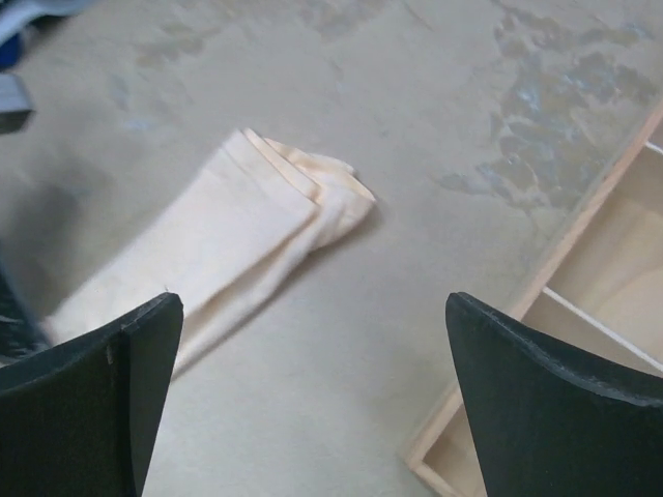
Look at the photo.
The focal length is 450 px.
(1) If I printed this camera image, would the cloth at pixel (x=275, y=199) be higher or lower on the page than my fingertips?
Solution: higher
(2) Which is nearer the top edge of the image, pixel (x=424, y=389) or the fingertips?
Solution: the fingertips
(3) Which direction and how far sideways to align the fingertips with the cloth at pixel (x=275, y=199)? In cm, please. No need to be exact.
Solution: 3 centimetres to the left
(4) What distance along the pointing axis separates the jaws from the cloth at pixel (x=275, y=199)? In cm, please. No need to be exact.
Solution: 14 centimetres
